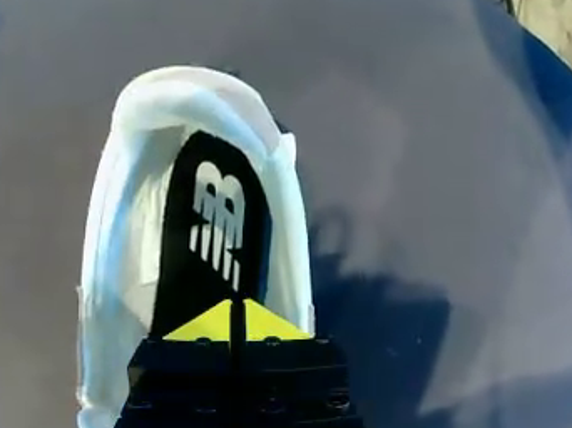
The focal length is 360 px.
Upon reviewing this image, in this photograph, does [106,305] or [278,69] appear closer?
[106,305]

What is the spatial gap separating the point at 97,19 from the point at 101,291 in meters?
0.201

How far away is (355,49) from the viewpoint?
22.0 cm

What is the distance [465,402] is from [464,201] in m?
0.163

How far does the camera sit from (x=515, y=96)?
0.771 ft

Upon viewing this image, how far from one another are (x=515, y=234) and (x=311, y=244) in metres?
0.165

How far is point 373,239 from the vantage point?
0.729 feet

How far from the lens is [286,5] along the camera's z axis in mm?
215

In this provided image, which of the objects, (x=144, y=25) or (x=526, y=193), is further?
(x=526, y=193)

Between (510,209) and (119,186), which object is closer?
(119,186)

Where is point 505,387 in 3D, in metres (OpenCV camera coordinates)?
(0.194, 0.155, 0.237)

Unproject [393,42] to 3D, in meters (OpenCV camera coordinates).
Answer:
(0.081, -0.119, 0.223)

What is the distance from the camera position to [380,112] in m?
0.222

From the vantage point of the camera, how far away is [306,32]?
21.7cm

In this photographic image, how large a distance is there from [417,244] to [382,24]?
156mm

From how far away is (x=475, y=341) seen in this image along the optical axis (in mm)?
232

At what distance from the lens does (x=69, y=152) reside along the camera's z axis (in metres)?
0.201

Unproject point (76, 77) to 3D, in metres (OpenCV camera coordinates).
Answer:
(-0.145, -0.092, 0.200)

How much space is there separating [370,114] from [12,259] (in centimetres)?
27.0

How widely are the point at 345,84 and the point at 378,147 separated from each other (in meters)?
0.047

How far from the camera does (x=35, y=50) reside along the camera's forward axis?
0.195 meters
